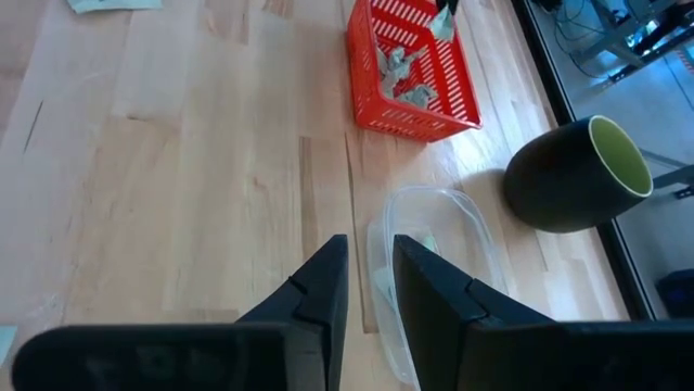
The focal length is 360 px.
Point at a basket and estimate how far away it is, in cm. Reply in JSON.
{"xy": [388, 22], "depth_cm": 37.4}
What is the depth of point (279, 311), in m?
0.063
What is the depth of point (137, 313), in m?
0.193
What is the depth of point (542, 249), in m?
0.382
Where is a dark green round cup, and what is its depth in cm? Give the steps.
Pixel: (577, 177)
Edge pixels: (551, 132), (597, 224)
Apparent size = √((597 - 551)² + (224 - 132)²) = 103 px
Physical size ≈ 9.5 cm
Distance from the camera = focal length × physical size / apparent size = 360 × 9.5 / 103 = 33.2 cm
